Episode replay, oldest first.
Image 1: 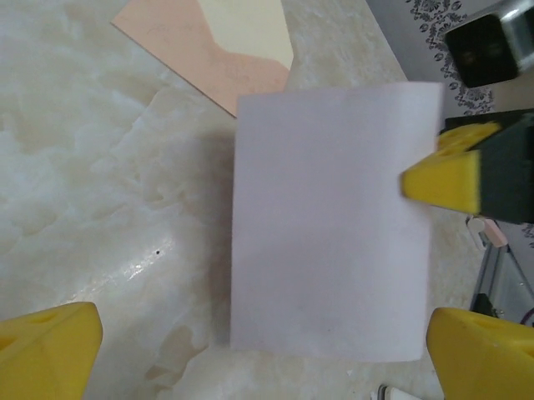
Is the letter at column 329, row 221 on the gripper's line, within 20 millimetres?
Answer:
No
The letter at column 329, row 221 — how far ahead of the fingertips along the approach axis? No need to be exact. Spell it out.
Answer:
Ninety-nine millimetres
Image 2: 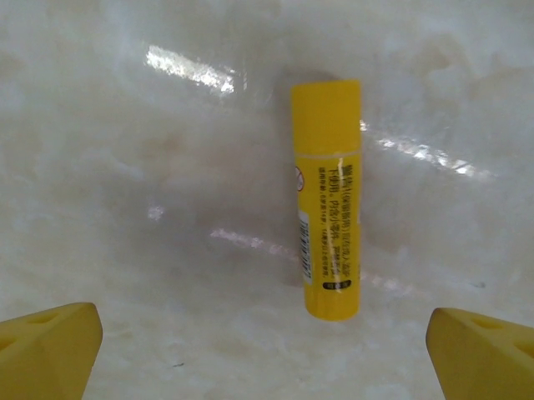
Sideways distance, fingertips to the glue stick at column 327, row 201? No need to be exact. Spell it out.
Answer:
Twenty-three millimetres right
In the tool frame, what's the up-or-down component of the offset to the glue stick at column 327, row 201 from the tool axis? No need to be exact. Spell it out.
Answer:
Nineteen millimetres up
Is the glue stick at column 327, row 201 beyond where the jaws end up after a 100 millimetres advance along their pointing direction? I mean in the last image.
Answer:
No
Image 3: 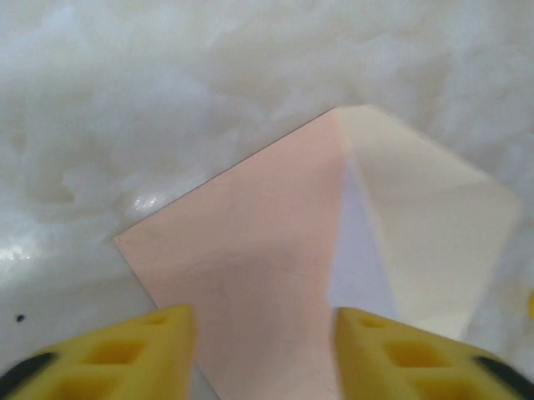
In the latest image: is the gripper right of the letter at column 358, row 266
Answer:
No
